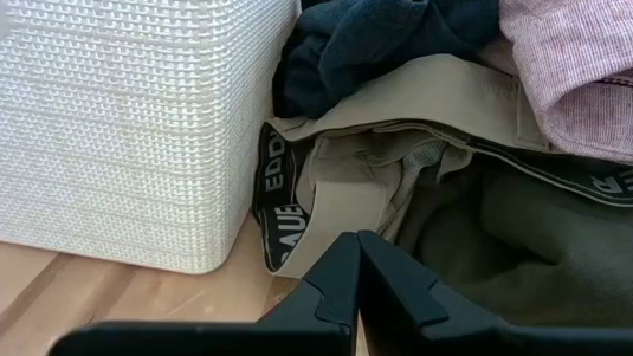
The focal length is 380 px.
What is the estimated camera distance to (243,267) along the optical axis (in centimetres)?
27.7

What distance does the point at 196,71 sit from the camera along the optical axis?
17.5 centimetres

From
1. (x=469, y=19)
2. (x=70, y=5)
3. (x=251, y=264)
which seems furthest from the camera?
(x=251, y=264)

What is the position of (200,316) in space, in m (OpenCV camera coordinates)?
(-0.074, 0.088, 0.241)

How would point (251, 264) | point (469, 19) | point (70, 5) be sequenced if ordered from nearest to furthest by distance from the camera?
point (70, 5) → point (469, 19) → point (251, 264)

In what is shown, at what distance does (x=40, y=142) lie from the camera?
0.21 metres

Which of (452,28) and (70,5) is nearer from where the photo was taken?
(70,5)

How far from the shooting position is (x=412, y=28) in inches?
8.30

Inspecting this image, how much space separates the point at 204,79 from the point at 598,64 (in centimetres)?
17.5

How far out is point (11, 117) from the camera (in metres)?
0.20

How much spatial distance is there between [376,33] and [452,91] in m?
0.05

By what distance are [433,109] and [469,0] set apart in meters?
0.07

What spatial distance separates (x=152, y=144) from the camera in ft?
0.66

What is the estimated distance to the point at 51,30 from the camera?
168 mm

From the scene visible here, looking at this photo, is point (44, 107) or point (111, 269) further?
point (111, 269)

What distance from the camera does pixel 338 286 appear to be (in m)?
0.07

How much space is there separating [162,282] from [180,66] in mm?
155

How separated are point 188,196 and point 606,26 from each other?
22.4cm

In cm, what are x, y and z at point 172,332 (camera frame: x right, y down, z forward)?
(-1.4, 1.5, 3.5)

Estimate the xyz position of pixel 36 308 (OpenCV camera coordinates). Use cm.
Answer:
(-17.5, 8.1, 23.3)

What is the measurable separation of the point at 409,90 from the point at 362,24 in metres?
0.04

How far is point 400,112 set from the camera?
0.708 ft

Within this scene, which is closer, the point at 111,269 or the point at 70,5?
the point at 70,5
